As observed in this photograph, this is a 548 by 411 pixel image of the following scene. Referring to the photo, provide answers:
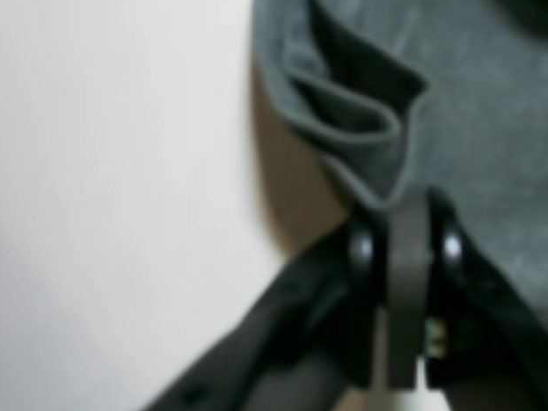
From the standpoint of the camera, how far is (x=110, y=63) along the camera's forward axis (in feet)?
0.41

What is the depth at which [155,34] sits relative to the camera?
0.12 meters

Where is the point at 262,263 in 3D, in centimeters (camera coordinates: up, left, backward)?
(-1.5, 0.2, -12.5)

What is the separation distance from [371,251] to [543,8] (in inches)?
2.96

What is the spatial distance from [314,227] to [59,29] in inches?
2.86

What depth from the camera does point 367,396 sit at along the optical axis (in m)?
0.12

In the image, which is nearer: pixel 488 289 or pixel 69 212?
pixel 488 289

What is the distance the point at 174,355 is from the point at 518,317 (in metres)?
0.09

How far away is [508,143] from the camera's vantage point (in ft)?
0.38

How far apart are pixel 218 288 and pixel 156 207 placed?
2.5 centimetres

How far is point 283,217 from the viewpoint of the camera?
12.3 centimetres

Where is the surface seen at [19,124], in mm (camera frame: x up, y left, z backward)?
(18, 57, -130)

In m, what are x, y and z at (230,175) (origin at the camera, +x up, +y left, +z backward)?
(0.007, 0.009, -0.124)

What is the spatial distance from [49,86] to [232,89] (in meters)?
0.04

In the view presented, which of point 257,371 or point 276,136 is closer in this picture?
point 257,371

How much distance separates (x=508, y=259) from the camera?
117 mm

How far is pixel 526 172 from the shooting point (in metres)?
0.12

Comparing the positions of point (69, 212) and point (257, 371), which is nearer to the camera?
point (257, 371)

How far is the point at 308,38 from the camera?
0.378 ft

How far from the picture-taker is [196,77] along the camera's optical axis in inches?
4.83

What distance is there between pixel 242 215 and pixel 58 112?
0.05 meters
